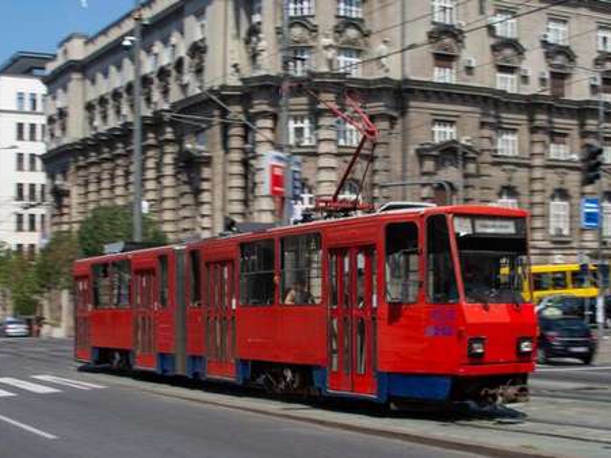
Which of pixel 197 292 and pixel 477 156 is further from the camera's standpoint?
pixel 477 156

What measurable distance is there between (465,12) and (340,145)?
10053 mm

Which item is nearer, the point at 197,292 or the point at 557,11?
the point at 197,292

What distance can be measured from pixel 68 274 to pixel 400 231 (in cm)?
5605

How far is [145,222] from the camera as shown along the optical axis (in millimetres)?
59135

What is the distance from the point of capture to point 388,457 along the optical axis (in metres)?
11.8

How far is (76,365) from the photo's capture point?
32401 mm

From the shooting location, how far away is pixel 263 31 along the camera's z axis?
5322 cm

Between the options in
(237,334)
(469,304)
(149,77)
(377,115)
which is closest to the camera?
(469,304)

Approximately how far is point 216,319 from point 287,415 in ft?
15.9

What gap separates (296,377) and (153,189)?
1877 inches

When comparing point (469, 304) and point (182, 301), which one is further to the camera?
point (182, 301)

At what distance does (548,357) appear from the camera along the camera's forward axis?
3108 cm

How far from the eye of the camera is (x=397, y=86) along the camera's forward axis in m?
52.8

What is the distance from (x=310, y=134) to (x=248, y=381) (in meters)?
33.8

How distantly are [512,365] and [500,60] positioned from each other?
44.4 metres

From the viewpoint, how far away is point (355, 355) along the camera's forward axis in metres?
16.2

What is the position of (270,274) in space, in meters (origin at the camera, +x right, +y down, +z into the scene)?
(-0.61, 0.78, 18.62)

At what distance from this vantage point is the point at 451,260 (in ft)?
48.0

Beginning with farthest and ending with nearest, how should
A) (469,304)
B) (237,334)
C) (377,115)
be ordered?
(377,115)
(237,334)
(469,304)

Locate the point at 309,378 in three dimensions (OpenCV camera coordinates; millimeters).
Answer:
(67, 2448, 17664)

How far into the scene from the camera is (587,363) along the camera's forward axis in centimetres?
3065

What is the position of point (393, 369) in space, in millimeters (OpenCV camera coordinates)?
(1245, 1983, 15233)
